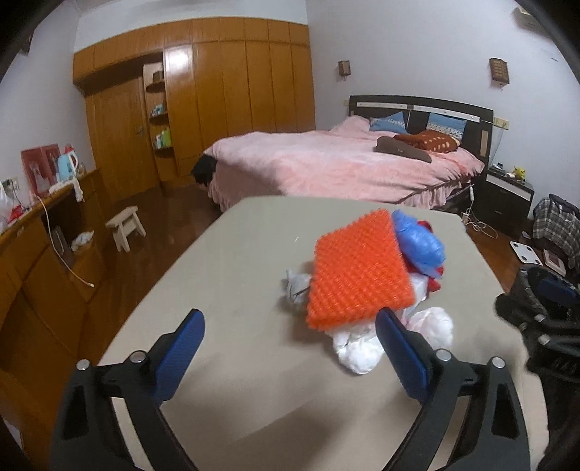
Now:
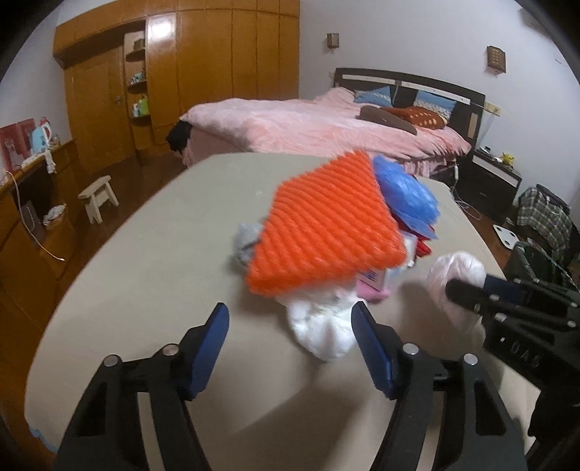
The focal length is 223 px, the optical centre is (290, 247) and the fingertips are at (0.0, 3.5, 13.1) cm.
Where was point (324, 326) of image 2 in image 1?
[359, 349]
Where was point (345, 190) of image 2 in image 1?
[372, 248]
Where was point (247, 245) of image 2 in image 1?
[299, 291]
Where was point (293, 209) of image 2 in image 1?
[334, 264]
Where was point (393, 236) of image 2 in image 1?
[406, 287]
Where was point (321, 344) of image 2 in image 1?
[357, 362]
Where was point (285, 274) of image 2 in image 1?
[334, 316]
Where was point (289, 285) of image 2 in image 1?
[336, 323]
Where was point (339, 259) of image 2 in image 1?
[371, 305]
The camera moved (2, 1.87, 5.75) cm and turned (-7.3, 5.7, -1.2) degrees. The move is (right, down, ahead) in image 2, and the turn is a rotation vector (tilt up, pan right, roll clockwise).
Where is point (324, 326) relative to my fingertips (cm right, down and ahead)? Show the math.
Same point in image 1: (359, 349)
Lens distortion: too large to triangulate
Depth by eye ≈ 14.1 cm
Right of the camera ≈ 2.3 cm
Down from the camera ≈ 5.3 cm
From the fingertips = (right, down, depth) - fingertips = (2.3, 5.3, 14.1) - (0.0, 3.5, 13.1) = (2.3, 1.8, 1.0) cm
Between the fingers? no
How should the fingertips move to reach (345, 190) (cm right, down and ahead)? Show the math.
Same point in image 1: (372, 248)
Lens distortion: too large to triangulate
Depth by eye ≈ 16.2 cm
Right of the camera ≈ 4.2 cm
Down from the camera ≈ -4.3 cm
From the fingertips = (right, down, depth) - fingertips = (4.2, -4.3, 16.2) - (0.0, 3.5, 13.1) = (4.2, -7.8, 3.1) cm
Between the fingers? no
